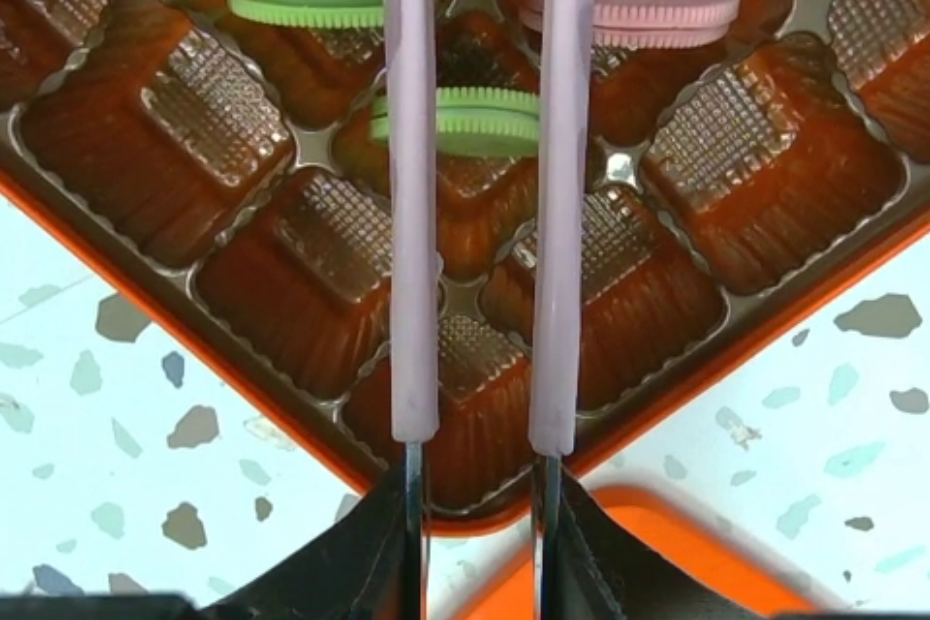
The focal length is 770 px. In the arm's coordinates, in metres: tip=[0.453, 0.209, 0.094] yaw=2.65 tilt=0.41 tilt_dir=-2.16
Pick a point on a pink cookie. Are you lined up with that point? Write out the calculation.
Pink cookie: pixel (630, 2)
Going straight down, the gripper lands at: (472, 325)
Error right in the image ≈ 0.029 m
Error up in the image ≈ 0.082 m
Image right, in the arm's axes = (cos(yaw), sin(yaw)) = (cos(2.65), sin(2.65)) = (-0.882, 0.472)
Image up, in the arm's axes = (-sin(yaw), cos(yaw)) = (-0.472, -0.882)
Move = error right · image right + error up · image up = 0.029 · (-0.882, 0.472) + 0.082 · (-0.472, -0.882) = (-0.064, -0.059) m
Target = tip + move = (0.453, 0.209) + (-0.064, -0.059) = (0.389, 0.150) m
Distance to move = √((-0.064)² + (-0.059)²) = 0.087 m
Lined up (within 0.02 m)? 0.087 ≥ 0.02, so no
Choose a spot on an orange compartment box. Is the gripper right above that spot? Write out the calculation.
Orange compartment box: pixel (905, 55)
Going straight down, the gripper lands at: (472, 325)
Error right in the image ≈ 0.104 m
Error up in the image ≈ 0.071 m
Image right, in the arm's axes = (cos(yaw), sin(yaw)) = (cos(2.65), sin(2.65)) = (-0.882, 0.472)
Image up, in the arm's axes = (-sin(yaw), cos(yaw)) = (-0.472, -0.882)
Move = error right · image right + error up · image up = 0.104 · (-0.882, 0.472) + 0.071 · (-0.472, -0.882) = (-0.125, -0.014) m
Target = tip + move = (0.453, 0.209) + (-0.125, -0.014) = (0.328, 0.195) m
Distance to move = √((-0.125)² + (-0.014)²) = 0.126 m
Lined up (within 0.02 m)? 0.126 ≥ 0.02, so no
